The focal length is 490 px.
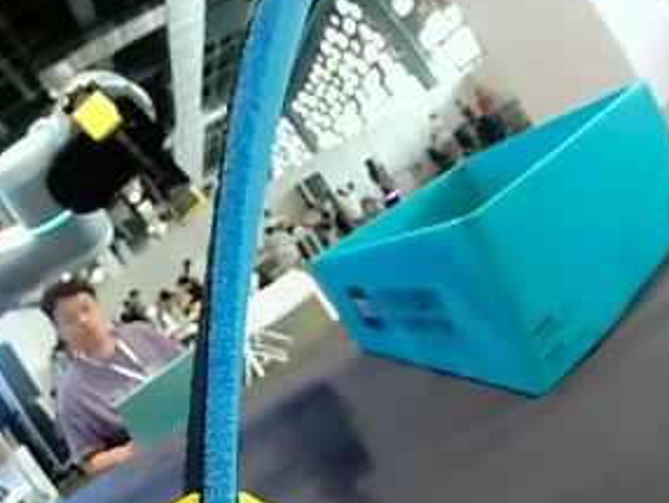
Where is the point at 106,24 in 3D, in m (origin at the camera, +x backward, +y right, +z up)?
(-5.865, -2.963, 3.302)

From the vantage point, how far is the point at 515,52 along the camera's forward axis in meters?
5.821

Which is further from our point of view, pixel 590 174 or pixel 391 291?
pixel 391 291

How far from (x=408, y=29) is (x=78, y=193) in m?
8.365

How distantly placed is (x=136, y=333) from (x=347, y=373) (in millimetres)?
1291

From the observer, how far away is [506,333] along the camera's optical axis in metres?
0.333

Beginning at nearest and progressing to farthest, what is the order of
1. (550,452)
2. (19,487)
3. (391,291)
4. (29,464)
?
(550,452), (391,291), (19,487), (29,464)

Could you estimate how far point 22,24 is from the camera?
4.924 m

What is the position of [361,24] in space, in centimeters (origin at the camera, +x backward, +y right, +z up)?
(-791.3, 62.7, 390.4)

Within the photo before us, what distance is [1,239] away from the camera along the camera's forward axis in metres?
0.517

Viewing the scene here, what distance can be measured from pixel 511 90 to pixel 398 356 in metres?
6.783

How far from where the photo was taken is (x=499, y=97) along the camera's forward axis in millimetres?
6752

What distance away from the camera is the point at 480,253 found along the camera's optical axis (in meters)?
0.315

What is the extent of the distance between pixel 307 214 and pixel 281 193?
570mm

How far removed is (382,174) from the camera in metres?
7.673

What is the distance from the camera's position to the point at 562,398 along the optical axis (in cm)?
30.4

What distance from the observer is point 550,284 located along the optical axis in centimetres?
32.5

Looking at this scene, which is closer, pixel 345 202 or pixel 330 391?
pixel 330 391

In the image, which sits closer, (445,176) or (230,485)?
(230,485)

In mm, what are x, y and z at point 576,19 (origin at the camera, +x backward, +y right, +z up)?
(-4761, 2911, 2683)

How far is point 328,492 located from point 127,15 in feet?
23.643

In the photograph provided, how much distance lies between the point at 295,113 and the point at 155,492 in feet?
27.089

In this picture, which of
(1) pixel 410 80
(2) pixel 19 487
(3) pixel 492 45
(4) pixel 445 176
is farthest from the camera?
(1) pixel 410 80
